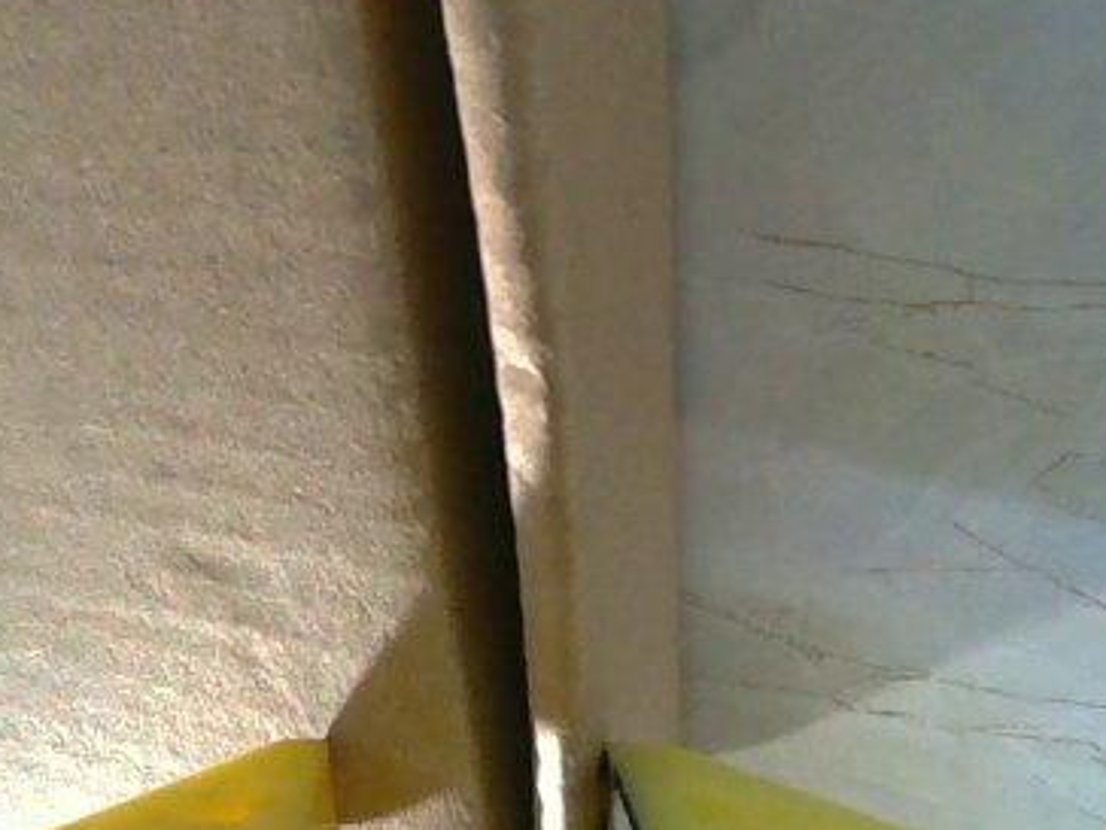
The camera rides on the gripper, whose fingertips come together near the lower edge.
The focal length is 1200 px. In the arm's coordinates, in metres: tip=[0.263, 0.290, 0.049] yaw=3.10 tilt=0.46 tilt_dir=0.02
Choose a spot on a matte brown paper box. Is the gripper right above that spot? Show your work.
Matte brown paper box: pixel (4, 433)
Where the gripper would land: (496, 766)
Gap right in the image ~ -0.047 m
Gap up in the image ~ 0.020 m
Image right, in the arm's axes = (cos(yaw), sin(yaw)) = (cos(3.10), sin(3.10)) = (-0.999, 0.042)
Image up, in the arm's axes = (-sin(yaw), cos(yaw)) = (-0.042, -0.999)
Move = gap right * image right + gap up * image up = -0.047 * (-0.999, 0.042) + 0.020 * (-0.042, -0.999) = (0.046, -0.022) m
Goal = tip + move = (0.263, 0.290) + (0.046, -0.022) = (0.309, 0.268) m
Length of the move = sqrt(0.046**2 + (-0.022)**2) = 0.051 m
Lined up (within 0.02 m)? 0.051 >= 0.02, so no
